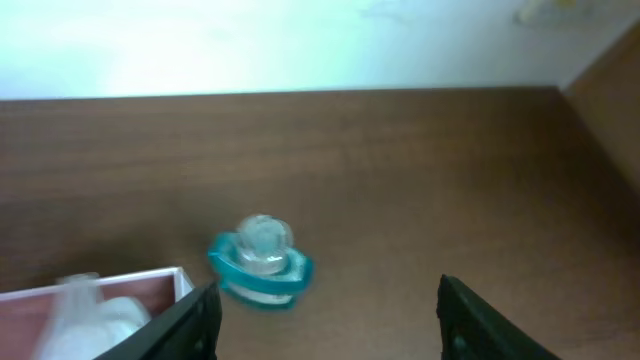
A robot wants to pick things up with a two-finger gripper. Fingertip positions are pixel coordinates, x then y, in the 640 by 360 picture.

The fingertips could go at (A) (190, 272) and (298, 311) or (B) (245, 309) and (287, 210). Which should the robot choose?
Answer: B

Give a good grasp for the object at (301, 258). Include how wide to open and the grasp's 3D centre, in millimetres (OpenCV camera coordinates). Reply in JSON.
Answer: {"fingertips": [[238, 292], [278, 217]], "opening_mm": 58, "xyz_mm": [-39, 50, 222]}

